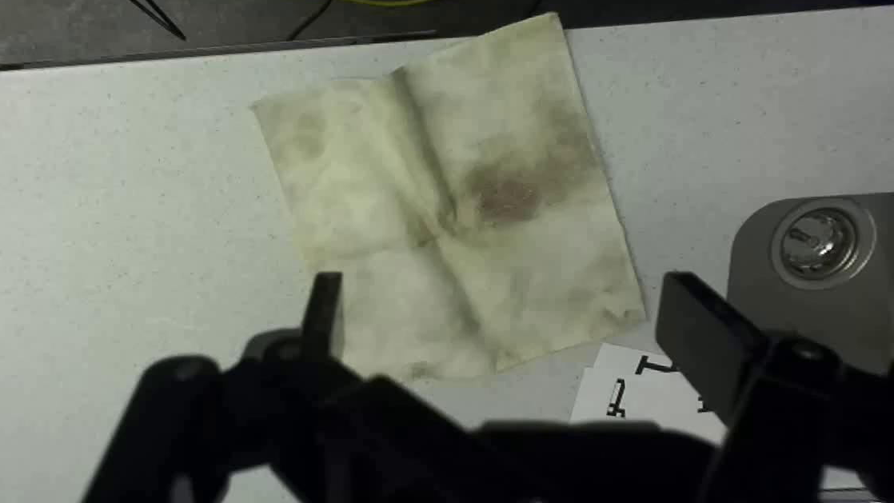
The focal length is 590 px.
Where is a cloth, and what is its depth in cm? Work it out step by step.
Pixel: (437, 161)
Edge pixels: (406, 65), (497, 368)
Span in the image = sqrt((497 - 406)^2 + (368 - 65)^2) = 316 px
Physical span: about 28.8 cm
Depth = focal length * physical span / span in the image = 590 * 28.8 / 316 = 53.8 cm
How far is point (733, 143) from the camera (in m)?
0.49
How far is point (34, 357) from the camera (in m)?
0.56
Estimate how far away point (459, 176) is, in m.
0.50
